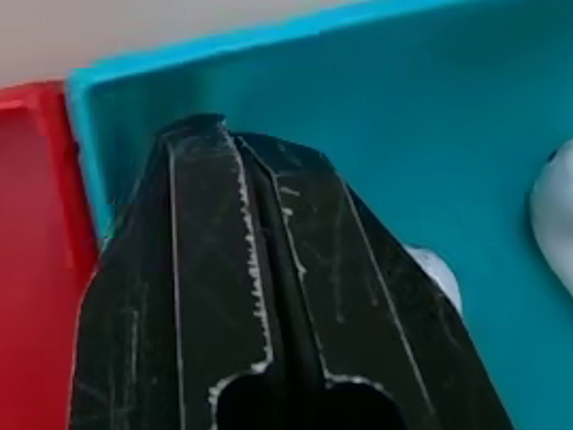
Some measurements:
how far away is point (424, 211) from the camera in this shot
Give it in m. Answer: 0.12 metres
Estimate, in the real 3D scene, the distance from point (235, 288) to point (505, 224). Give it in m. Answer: 0.07 metres
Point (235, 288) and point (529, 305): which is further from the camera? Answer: Point (529, 305)
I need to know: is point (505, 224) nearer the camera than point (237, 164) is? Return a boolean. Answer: False
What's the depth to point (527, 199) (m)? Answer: 0.12 metres
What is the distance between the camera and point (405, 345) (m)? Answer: 0.06 metres
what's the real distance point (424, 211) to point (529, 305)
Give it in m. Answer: 0.02 metres
